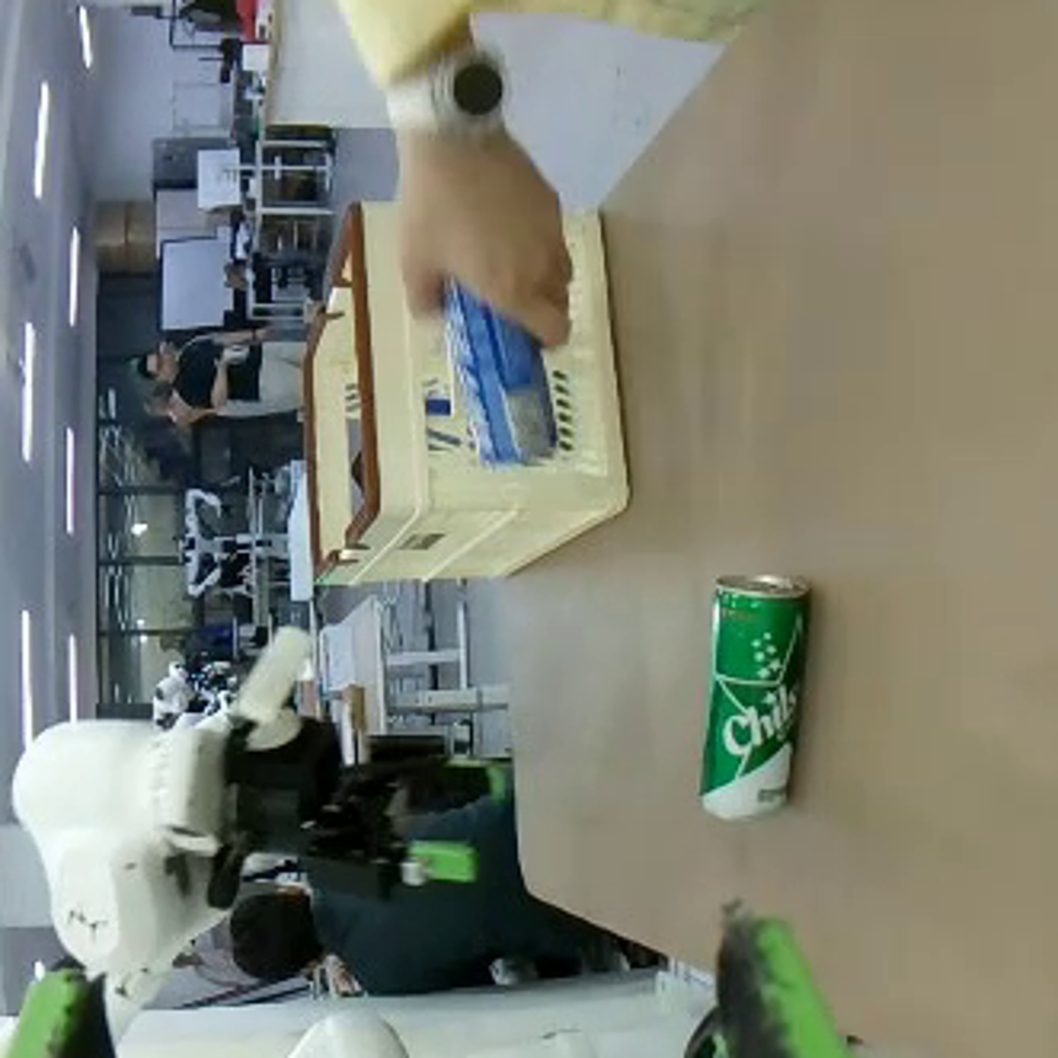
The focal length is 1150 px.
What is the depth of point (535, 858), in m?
1.18
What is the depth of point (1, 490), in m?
4.84
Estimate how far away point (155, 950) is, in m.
0.78
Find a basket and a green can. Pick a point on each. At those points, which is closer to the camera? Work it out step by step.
Basket: pixel (497, 497), depth ≈ 85.3 cm
Green can: pixel (759, 701), depth ≈ 61.8 cm
Depths: 61.8 < 85.3
Answer: green can
